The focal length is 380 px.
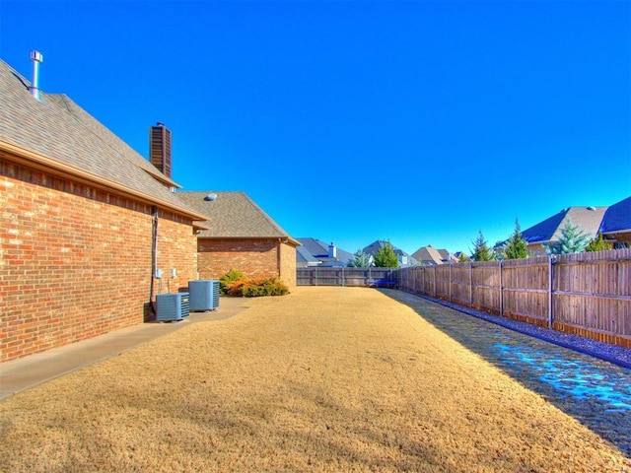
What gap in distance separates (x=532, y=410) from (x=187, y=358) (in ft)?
16.1

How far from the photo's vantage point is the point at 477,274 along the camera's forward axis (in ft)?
43.8

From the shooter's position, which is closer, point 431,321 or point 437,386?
point 437,386

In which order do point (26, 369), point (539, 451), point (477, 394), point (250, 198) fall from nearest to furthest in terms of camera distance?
point (539, 451) < point (477, 394) < point (26, 369) < point (250, 198)

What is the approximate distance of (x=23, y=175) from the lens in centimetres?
603

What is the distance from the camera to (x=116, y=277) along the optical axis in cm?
855

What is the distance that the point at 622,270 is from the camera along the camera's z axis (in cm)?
681

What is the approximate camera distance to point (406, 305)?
1459cm

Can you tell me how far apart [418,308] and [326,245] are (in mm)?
41541

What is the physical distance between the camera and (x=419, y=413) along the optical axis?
12.4ft

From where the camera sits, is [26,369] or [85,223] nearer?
[26,369]

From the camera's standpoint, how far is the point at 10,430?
339 cm

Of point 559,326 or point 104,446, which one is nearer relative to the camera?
point 104,446

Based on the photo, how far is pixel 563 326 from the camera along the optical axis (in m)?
8.37

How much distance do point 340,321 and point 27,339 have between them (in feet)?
22.3

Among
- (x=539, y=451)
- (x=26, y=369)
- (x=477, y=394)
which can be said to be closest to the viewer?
(x=539, y=451)

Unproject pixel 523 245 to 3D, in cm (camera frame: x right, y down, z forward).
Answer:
(1079, 49, 1952)

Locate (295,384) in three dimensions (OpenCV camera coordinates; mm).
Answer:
(-254, 1862, 4707)

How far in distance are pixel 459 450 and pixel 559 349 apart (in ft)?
16.6

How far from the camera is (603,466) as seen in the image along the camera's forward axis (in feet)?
9.12

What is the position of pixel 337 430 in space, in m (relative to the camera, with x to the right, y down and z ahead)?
(0.20, 1.75, 3.39)

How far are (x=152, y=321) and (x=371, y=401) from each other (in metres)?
7.77

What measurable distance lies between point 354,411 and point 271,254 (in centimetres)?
1705
